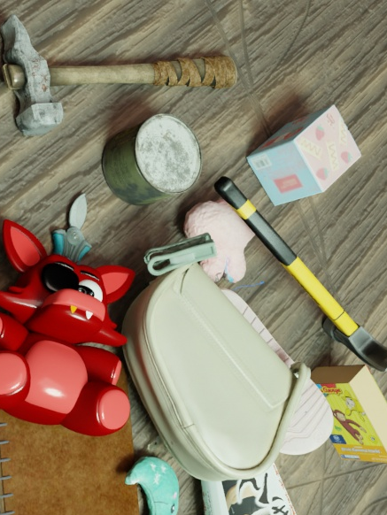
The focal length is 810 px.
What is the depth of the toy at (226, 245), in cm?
98.9
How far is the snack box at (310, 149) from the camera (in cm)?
104.6
